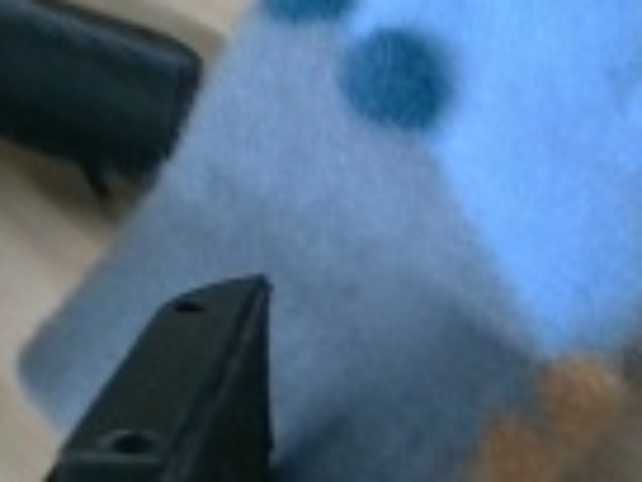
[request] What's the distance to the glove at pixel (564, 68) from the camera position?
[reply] 4.9 inches
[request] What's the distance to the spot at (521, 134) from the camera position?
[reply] 4.9 inches
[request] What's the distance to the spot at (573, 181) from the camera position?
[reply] 4.7 inches
